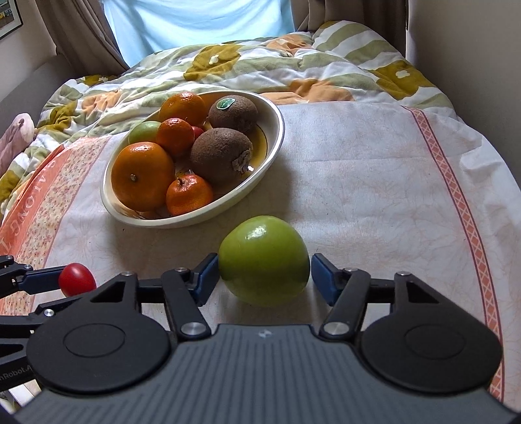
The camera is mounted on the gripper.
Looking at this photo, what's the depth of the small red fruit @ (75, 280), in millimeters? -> ~124 millimeters
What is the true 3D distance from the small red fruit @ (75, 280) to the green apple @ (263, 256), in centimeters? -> ~13.4 centimeters
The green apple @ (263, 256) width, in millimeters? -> ~46 millimeters
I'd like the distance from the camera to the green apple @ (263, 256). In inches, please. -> ~4.5 inches
